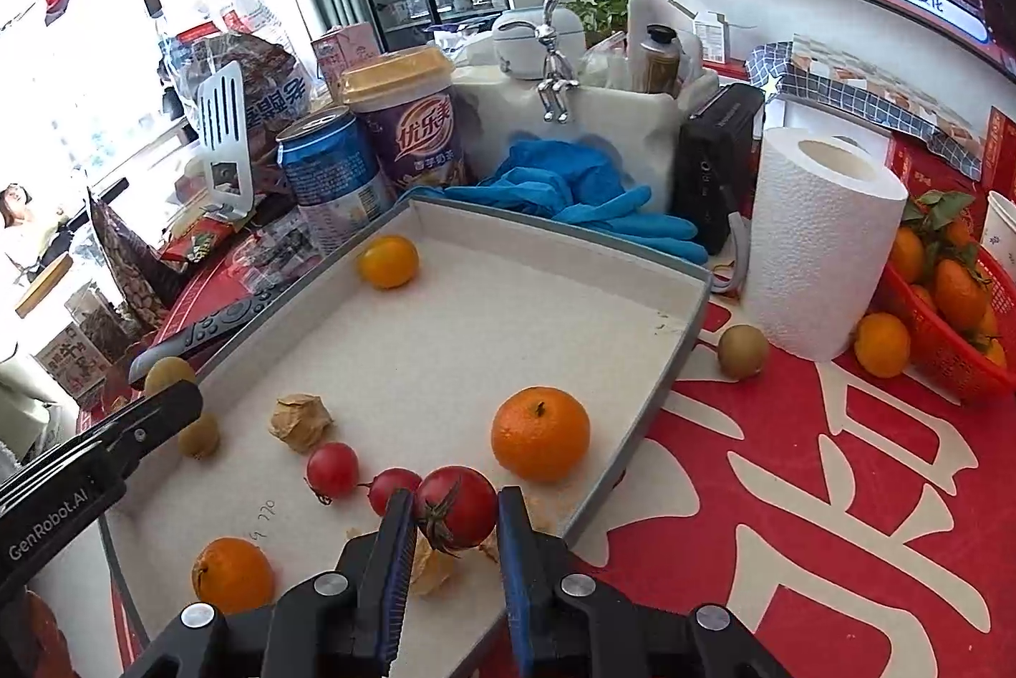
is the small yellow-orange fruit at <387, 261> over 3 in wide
no
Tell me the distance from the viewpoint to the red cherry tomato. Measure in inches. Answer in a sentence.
I'd say 4.3 in.
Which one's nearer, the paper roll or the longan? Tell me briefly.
Closer: the paper roll
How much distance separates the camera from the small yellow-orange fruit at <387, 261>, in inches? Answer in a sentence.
I'd estimate 10.2 in.
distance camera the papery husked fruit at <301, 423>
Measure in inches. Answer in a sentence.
Its depth is about 7.6 in.
